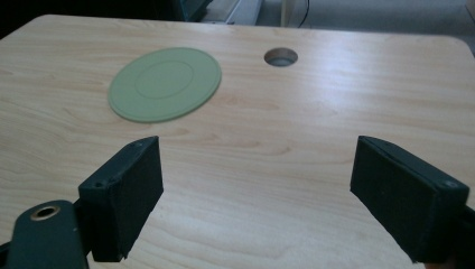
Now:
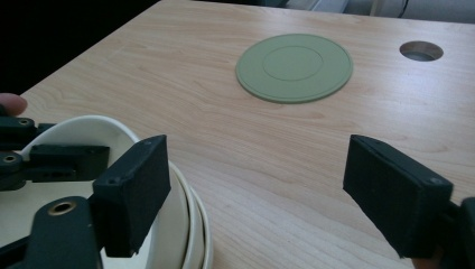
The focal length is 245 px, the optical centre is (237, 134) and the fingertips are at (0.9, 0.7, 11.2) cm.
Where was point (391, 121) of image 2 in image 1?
[248, 129]
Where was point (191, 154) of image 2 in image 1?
[48, 192]
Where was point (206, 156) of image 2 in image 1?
[65, 192]
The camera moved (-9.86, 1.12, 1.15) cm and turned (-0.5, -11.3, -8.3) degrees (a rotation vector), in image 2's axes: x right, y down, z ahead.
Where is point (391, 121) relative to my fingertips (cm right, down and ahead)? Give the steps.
Same point in image 1: (248, 129)
Lens distortion: small
Corrected for the turn = (248, 129) rotated by (0.5, 11.3, 8.3) degrees = (298, 132)
Disparity in x = 298 - 391 = -93 px
Pixels from centre = 298 - 237 = 61 px
Depth = (focal length · move right - pixels from centre · move ahead) / disparity = (245 · (-9.86) - 61 · 1.15) / (-93) = (-2415.7 - 70.15) / (-93) = -2485.85 / (-93) = 26.7 cm
Right of the camera ≈ 17.0 cm
Down from the camera ≈ -1.4 cm
From the fingertips = (right, down, depth) - fingertips = (17.0, -1.4, 26.7) - (0.9, 0.7, 11.2) = (16.1, -2.1, 15.5) cm
Between the fingers? no
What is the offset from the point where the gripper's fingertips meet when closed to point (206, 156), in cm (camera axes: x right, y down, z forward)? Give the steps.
Same point in image 1: (65, 192)
Lens distortion: small
Corrected for the turn = (65, 192) rotated by (0.5, 11.3, 8.3) degrees = (124, 164)
Disparity in x = 124 - 206 = -82 px
Pixels from centre = 124 - 237 = -113 px
Depth = (focal length · move right - pixels from centre · move ahead) / disparity = (245 · (-9.86) - (-113) · 1.15) / (-82) = (-2415.7 - (-129.95)) / (-82) = -2285.75 / (-82) = 27.9 cm
Right of the camera = (x - centre x) · depth / focal length = (206 - 237) · 27.9 / 245 = -3.5 cm
Down from the camera = (y - centre y) · depth / focal length = (156 - 134) · 27.9 / 245 = 2.5 cm
From the fingertips = (right, down, depth) - fingertips = (-3.5, 2.5, 27.9) - (0.9, 0.7, 11.2) = (-4.4, 1.8, 16.7) cm
Between the fingers? no
